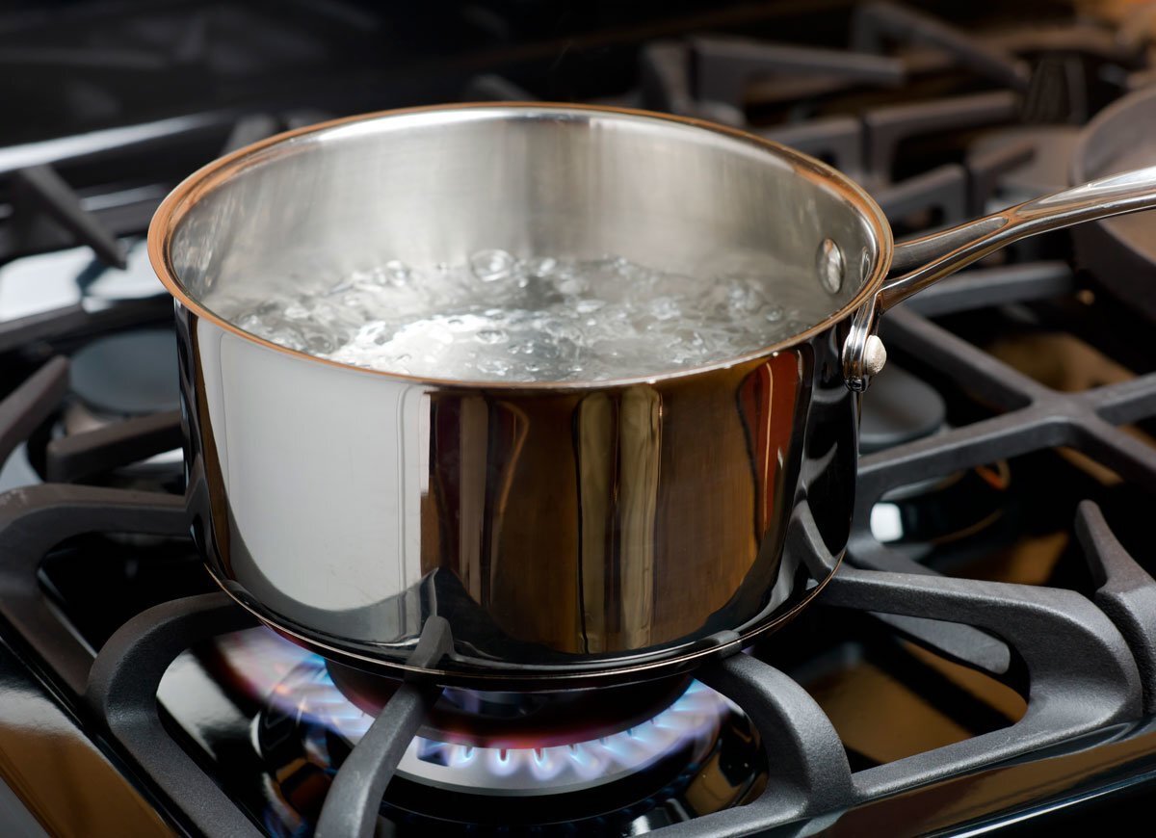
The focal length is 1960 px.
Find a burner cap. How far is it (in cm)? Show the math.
Location: (520, 709)
Endpoints: (343, 694), (669, 705)
Apparent size = √((669 − 343)² + (705 − 694)²) = 326 px
True size ≈ 8.6 cm
Distance = focal length × true size / apparent size = 1960 × 8.6 / 326 = 51.7 cm
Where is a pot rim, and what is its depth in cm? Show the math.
Location: (247, 154)
Endpoints: (148, 229), (888, 241)
Apparent size = √((888 − 148)² + (241 − 229)²) = 740 px
True size ≈ 19.8 cm
Distance = focal length × true size / apparent size = 1960 × 19.8 / 740 = 52.4 cm
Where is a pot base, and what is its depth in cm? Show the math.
Location: (534, 672)
Endpoints: (238, 603), (826, 585)
Apparent size = √((826 − 238)² + (603 − 585)²) = 588 px
True size ≈ 14.2 cm
Distance = focal length × true size / apparent size = 1960 × 14.2 / 588 = 47.3 cm
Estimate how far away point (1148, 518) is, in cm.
61.0
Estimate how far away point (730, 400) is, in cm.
45.5
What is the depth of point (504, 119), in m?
0.613
